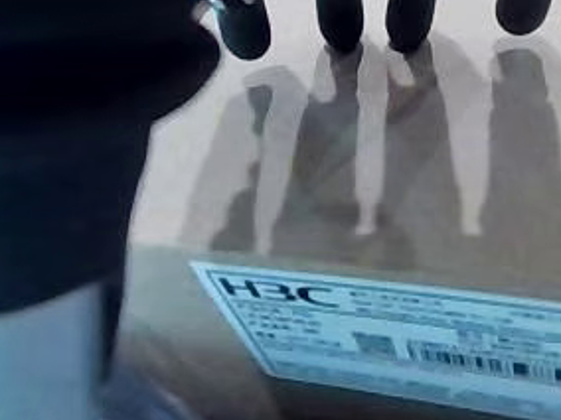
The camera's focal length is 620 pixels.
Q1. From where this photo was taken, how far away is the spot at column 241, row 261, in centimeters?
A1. 13.7

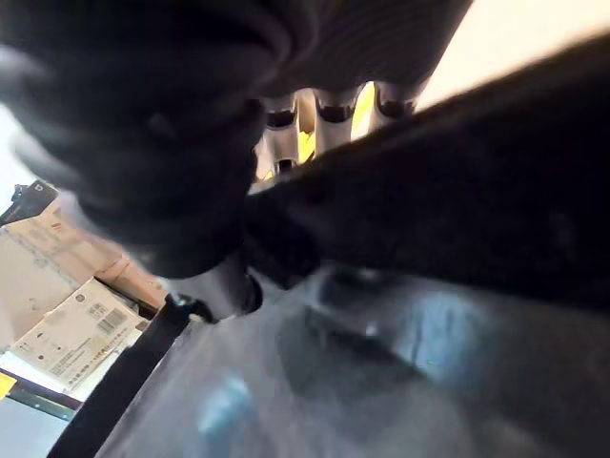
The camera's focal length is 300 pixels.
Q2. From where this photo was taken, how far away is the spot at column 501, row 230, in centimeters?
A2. 6.8

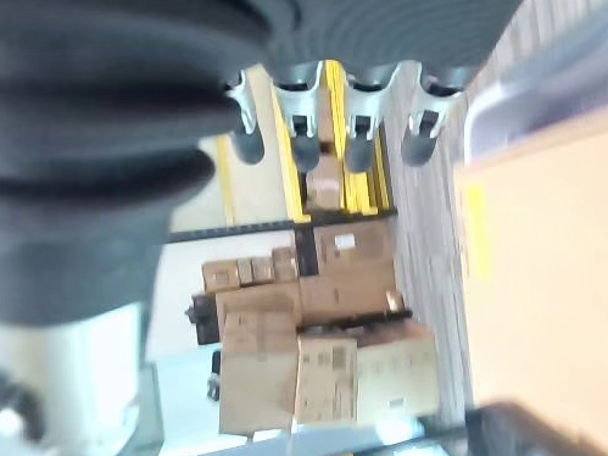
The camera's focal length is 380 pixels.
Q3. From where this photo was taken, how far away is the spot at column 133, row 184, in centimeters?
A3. 6.1

